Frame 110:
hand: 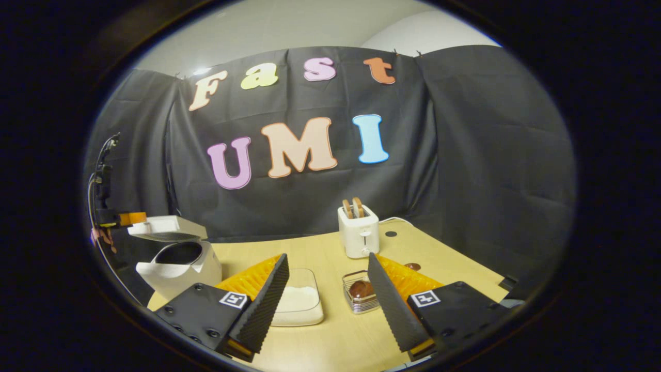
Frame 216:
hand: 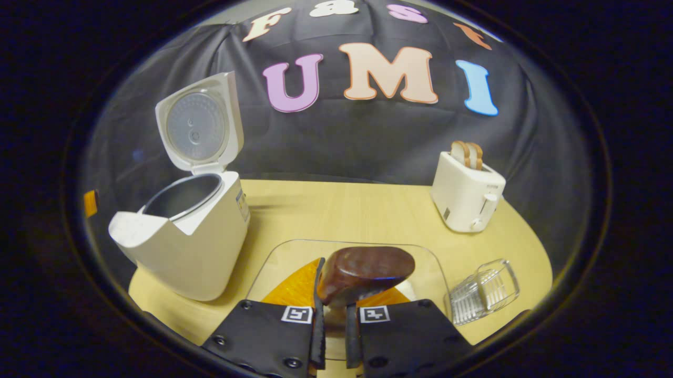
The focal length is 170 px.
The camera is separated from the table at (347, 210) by 18.1 inches.
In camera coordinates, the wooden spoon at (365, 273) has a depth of 2.3 inches.
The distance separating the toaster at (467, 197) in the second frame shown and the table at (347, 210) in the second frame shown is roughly 12.4 inches.
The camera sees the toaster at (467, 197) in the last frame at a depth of 11.6 inches.
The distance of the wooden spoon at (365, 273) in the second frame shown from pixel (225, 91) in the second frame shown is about 14.4 inches.
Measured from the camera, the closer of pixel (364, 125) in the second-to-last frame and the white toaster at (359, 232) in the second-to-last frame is the white toaster at (359, 232) in the second-to-last frame.
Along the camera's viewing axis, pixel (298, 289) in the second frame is 3.5 inches out.
